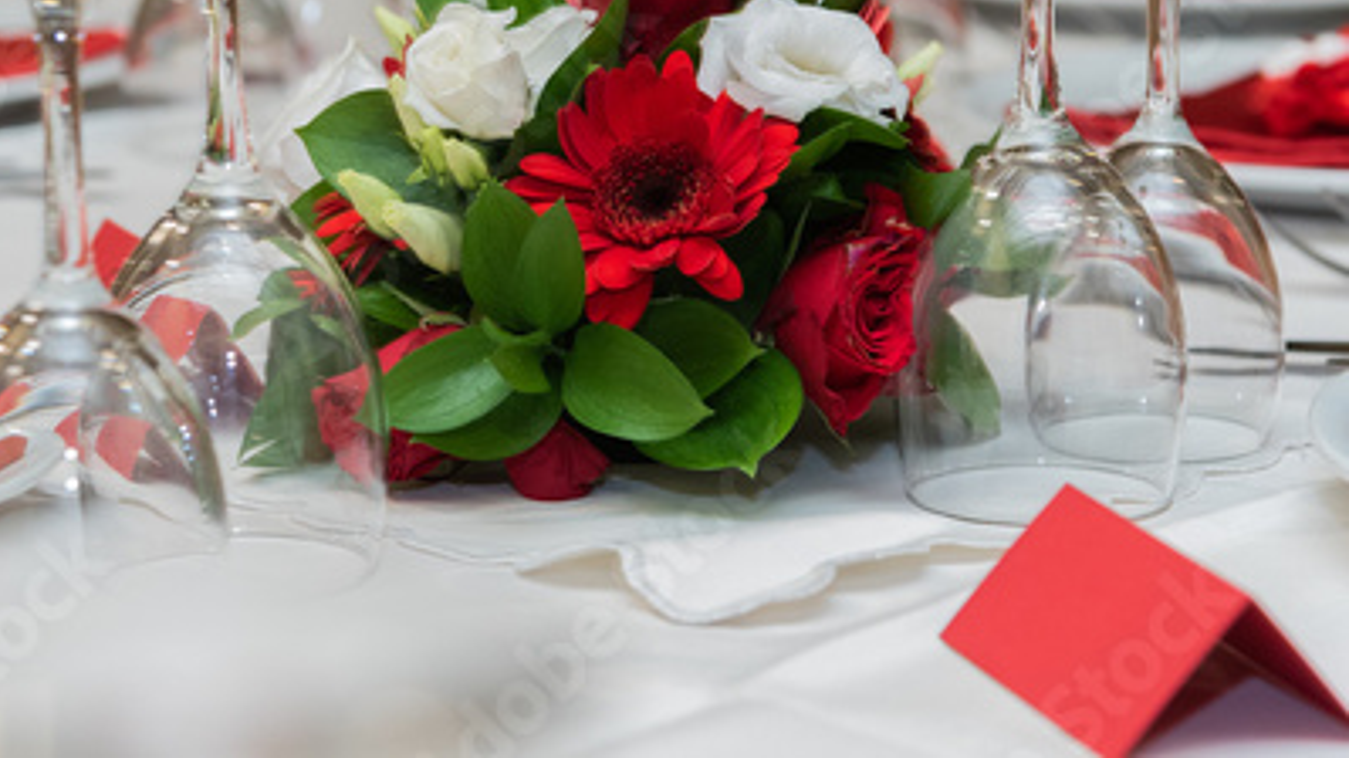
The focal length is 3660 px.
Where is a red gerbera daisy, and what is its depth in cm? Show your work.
Location: (657, 181)
Endpoints: (586, 313), (725, 96)
Span in the image = √((725 - 586)² + (313 - 96)²) = 258 px
Physical span ≈ 7.9 cm
Distance = focal length · physical span / span in the image = 3660 · 7.9 / 258 = 112.1 cm
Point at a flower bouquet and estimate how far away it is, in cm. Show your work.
Location: (623, 201)
Endpoints: (346, 269), (921, 126)
Span in the image = √((921 - 346)² + (269 - 126)²) = 593 px
Physical span ≈ 18.4 cm
Distance = focal length · physical span / span in the image = 3660 · 18.4 / 593 = 113.6 cm
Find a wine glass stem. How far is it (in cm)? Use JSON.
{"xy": [62, 133], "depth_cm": 96.8}
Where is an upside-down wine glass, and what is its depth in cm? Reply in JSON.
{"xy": [258, 258], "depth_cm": 106.8}
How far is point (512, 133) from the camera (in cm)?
114.8
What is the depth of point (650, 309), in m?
1.135
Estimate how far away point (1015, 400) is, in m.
1.138
